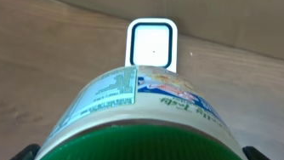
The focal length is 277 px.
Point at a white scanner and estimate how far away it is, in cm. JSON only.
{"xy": [151, 45], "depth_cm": 47.7}
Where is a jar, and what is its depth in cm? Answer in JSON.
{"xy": [144, 155], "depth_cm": 6.3}
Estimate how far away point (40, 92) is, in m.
0.548
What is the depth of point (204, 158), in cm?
6.5
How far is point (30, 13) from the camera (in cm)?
65.2
